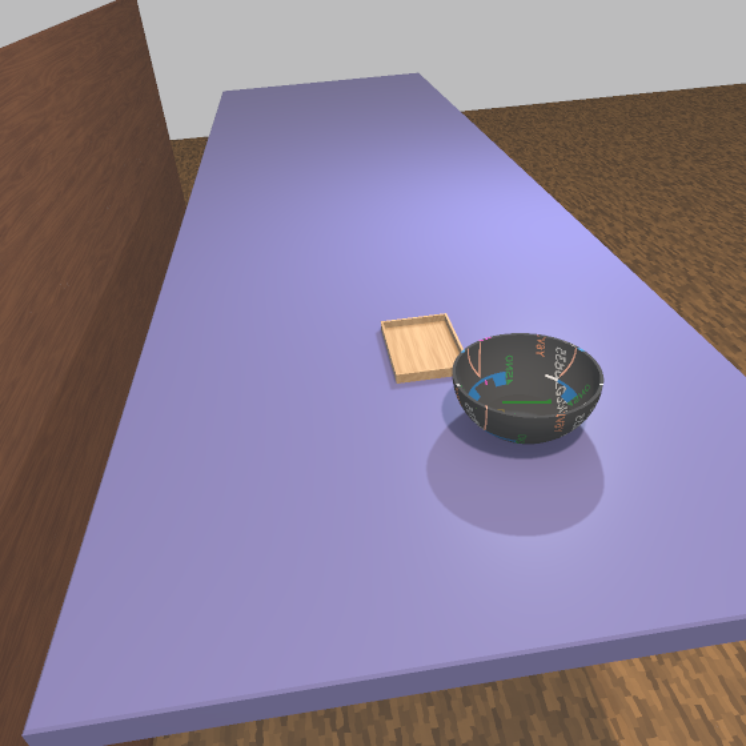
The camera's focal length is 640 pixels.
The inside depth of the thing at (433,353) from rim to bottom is 0.8 cm.
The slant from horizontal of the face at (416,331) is 2 deg.
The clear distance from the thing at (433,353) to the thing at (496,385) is 3.2 cm.
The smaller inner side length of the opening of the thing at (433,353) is 7.2 cm.
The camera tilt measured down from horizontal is 35 deg.
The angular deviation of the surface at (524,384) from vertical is 45 deg.
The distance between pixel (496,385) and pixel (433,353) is 9.4 cm.
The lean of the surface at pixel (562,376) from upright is 31 deg.
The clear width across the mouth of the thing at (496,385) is 12.4 cm.
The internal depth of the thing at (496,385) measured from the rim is 5.1 cm.
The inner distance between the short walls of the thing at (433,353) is 10.5 cm.
